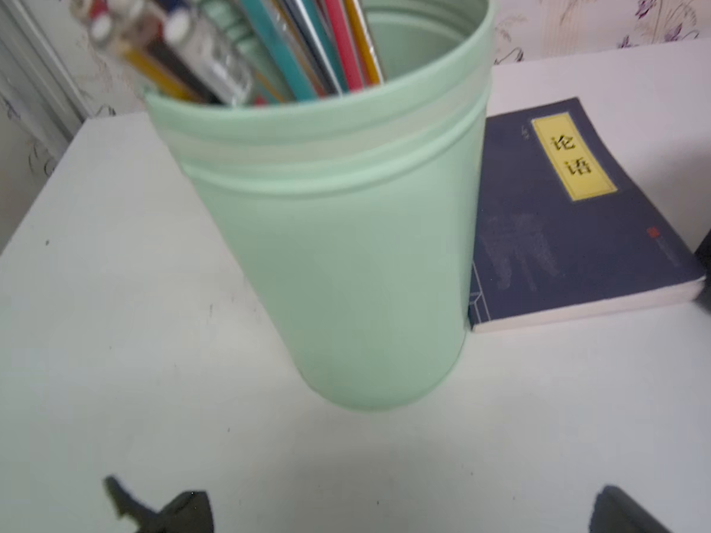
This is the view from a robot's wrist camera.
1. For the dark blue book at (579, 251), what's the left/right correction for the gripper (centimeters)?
right by 10.9
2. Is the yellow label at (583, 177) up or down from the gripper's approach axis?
up
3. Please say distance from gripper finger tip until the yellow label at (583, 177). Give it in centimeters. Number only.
25.6
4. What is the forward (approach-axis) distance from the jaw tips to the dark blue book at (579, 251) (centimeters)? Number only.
16.3
